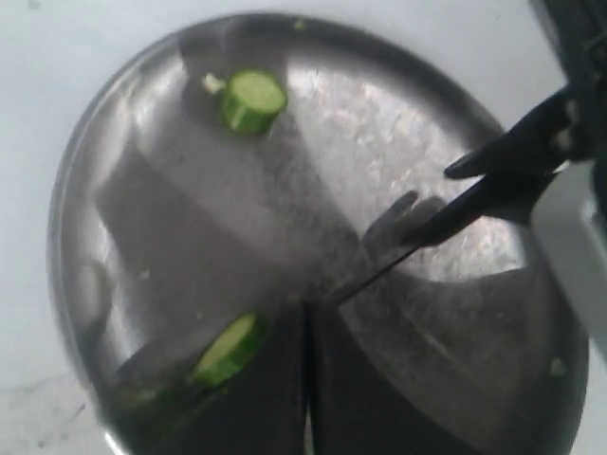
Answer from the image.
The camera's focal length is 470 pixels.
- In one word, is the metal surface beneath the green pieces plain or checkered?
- Plain
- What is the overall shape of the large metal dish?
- Round with a raised rim
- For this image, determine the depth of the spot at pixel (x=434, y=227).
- 22.1 centimeters
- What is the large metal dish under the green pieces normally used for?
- It is used for holding or serving food.
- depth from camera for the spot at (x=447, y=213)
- 21.6 centimeters
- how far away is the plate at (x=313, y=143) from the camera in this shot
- 23.5 centimeters
